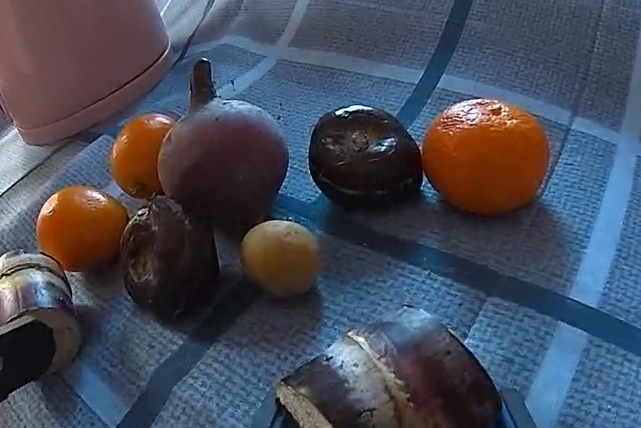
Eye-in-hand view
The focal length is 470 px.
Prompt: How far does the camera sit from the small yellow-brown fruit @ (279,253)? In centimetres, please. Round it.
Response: It's roughly 14 centimetres from the lens.

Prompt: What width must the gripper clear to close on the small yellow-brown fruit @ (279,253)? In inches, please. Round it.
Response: Roughly 1 inch.

